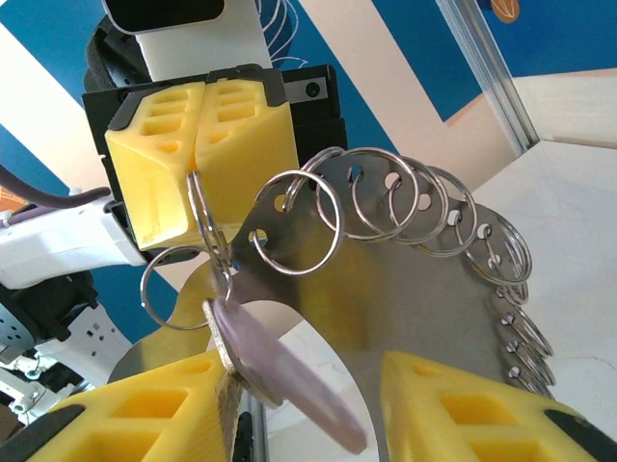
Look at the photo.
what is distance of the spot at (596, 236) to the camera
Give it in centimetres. The spot at (596, 236) sits 49 centimetres from the camera.
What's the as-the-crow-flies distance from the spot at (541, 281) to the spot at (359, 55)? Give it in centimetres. The spot at (541, 281) and the spot at (359, 55) are 49 centimetres apart.
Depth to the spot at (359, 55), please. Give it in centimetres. Seen from the camera, the spot at (359, 55) lies at a depth of 70 centimetres.
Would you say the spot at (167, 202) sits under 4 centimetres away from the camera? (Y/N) N
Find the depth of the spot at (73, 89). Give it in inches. The spot at (73, 89) sits 25 inches from the camera.
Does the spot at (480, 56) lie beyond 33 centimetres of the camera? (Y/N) Y
